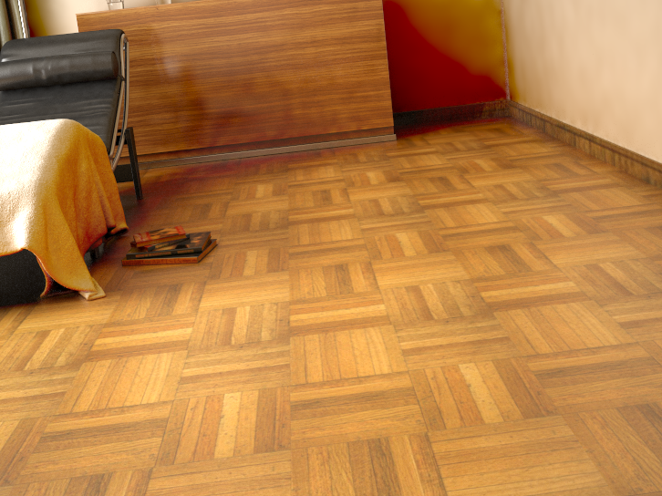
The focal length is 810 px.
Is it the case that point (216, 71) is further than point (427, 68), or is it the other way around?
point (427, 68)

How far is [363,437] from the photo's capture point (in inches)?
63.1

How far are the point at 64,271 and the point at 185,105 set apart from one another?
2110 millimetres

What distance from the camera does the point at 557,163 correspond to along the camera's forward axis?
3588 mm

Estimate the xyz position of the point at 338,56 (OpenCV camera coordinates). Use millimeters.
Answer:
(43, -1060, 4394)

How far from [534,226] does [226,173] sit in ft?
6.24

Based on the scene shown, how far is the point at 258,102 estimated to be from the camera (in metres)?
4.44

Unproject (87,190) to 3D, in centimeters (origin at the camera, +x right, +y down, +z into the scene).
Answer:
(-85, -20, 282)

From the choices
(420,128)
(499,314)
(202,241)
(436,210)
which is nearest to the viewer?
(499,314)

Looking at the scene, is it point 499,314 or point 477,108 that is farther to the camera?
point 477,108

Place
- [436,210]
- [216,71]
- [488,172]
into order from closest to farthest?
[436,210] < [488,172] < [216,71]

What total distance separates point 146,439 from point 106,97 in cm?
230

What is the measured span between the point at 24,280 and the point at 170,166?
184 centimetres

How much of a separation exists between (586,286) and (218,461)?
1126mm

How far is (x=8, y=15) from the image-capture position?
4432 mm

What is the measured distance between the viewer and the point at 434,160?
392cm

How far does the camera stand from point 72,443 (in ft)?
5.58

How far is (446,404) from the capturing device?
1685mm

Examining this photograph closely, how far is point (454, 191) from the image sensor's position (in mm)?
3318

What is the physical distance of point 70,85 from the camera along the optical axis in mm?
3694

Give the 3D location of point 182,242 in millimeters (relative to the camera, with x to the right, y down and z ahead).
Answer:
(-524, -23, 2871)

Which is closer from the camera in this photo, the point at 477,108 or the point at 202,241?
the point at 202,241

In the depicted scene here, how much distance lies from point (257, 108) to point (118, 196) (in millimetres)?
1459
